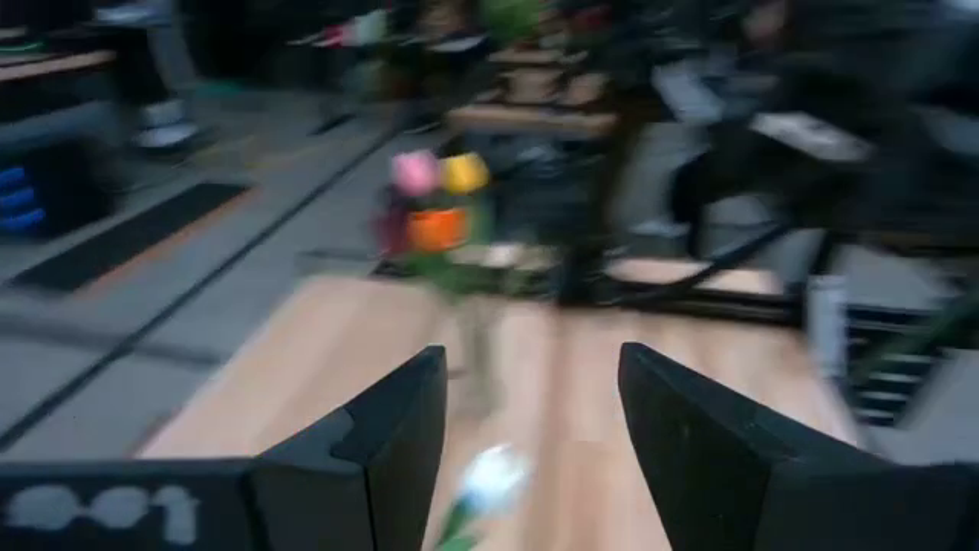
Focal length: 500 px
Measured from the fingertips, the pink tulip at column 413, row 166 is 426 millimetres away.
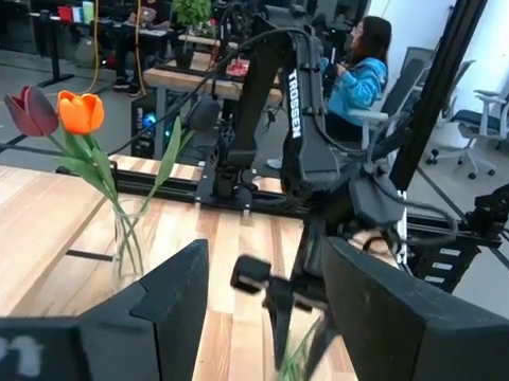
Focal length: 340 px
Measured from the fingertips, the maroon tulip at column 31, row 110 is 303 millimetres away.
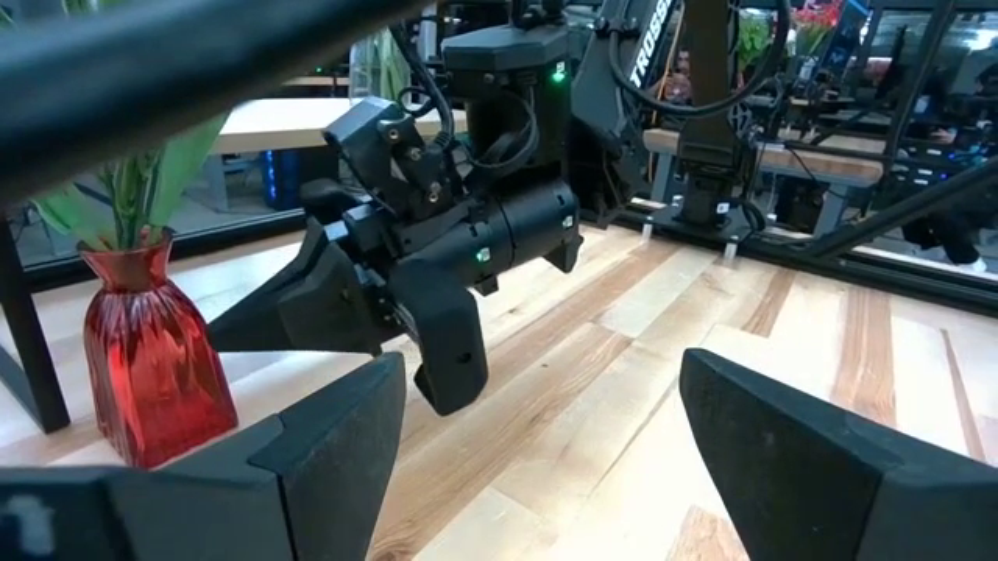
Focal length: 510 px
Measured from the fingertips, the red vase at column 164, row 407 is 228 millimetres away.
